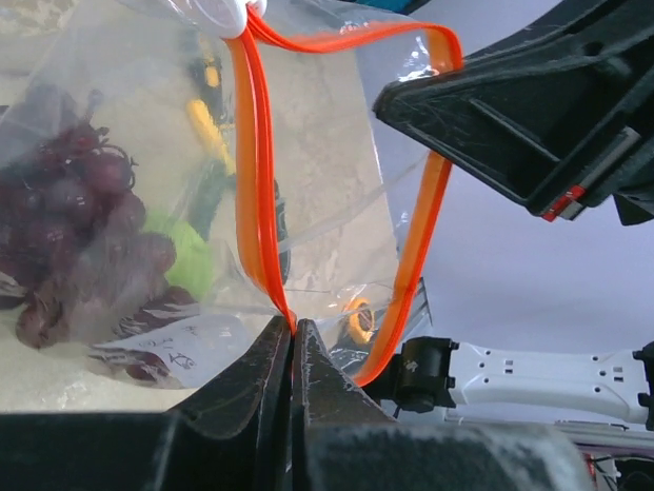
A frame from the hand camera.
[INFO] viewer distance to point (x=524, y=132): 19.4 cm.
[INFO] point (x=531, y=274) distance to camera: 77.8 cm.
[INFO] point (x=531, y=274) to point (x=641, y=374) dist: 33.4 cm.
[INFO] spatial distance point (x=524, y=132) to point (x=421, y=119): 4.6 cm.
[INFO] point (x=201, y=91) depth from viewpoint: 45.2 cm.
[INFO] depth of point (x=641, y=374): 45.5 cm.
